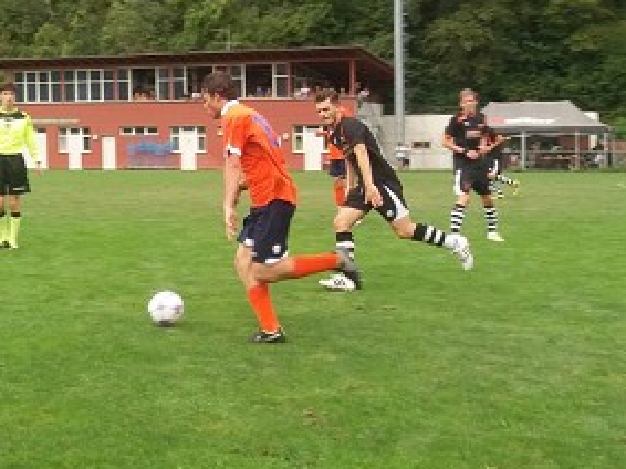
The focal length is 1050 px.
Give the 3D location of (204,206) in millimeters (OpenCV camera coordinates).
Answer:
(-2298, -586, 22189)

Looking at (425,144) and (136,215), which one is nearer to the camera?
(136,215)

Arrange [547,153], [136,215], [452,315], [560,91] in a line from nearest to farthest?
1. [452,315]
2. [136,215]
3. [547,153]
4. [560,91]

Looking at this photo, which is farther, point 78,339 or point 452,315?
point 452,315

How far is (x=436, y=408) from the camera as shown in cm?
612

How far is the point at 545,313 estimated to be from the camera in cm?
944

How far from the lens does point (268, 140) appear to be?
26.6ft

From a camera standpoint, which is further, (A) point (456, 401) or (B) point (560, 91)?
(B) point (560, 91)

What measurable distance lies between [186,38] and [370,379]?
64435mm

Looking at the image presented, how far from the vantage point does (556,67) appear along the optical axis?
214 feet

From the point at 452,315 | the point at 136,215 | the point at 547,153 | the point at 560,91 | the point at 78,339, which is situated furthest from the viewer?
the point at 560,91

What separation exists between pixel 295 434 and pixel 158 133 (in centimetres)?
5017

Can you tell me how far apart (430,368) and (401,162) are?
138ft

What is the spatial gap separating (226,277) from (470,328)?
3.41 meters

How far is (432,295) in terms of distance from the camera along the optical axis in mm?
10347

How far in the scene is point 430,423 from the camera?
579cm

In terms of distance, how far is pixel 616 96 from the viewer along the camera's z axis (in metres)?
63.4

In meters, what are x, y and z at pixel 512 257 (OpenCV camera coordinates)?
(2.38, 0.28, 13.41)

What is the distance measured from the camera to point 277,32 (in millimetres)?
67201

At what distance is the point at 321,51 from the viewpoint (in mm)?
52760

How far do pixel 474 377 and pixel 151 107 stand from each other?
49.3 m

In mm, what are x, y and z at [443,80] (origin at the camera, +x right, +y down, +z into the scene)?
(7643, -9223, 64624)

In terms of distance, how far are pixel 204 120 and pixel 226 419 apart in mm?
48626
